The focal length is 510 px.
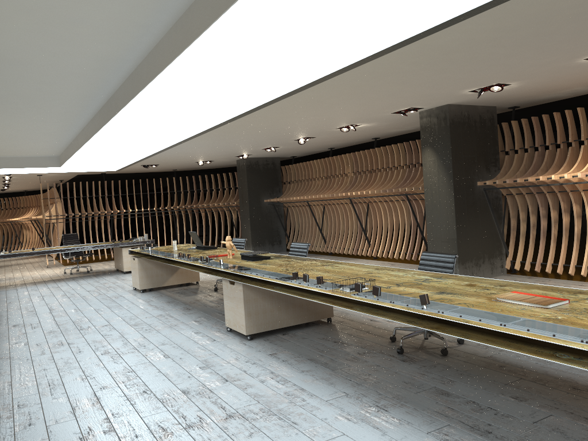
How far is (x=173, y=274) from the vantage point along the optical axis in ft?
30.9

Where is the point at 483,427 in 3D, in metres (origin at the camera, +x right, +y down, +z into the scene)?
(1.15, 1.31, 3.08)

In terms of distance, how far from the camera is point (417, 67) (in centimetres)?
542

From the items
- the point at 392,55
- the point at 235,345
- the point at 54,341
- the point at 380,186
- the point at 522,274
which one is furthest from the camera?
the point at 380,186

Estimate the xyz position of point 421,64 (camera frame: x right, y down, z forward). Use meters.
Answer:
(1.33, -1.53, 5.31)

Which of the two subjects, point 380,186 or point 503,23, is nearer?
point 503,23

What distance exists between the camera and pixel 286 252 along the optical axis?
1469 cm

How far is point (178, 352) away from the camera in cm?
517

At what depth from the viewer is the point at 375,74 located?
5.59 m

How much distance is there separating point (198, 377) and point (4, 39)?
304cm

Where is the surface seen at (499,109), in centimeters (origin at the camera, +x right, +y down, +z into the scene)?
(355, -176, 881)

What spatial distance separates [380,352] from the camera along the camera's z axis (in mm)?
4684

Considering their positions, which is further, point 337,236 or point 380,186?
point 337,236

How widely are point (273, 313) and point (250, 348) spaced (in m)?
0.56

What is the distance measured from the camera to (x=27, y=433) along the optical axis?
11.4 ft

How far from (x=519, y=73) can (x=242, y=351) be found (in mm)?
4529

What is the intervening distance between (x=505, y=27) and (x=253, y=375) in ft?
11.9

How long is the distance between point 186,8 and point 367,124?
21.0 feet

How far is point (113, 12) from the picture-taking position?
334 cm

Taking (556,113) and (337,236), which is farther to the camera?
(337,236)

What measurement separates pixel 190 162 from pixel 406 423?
12.4 m

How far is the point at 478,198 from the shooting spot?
8135 mm

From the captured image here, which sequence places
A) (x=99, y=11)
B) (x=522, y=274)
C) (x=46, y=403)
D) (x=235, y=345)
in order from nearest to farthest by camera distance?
(x=99, y=11), (x=46, y=403), (x=235, y=345), (x=522, y=274)
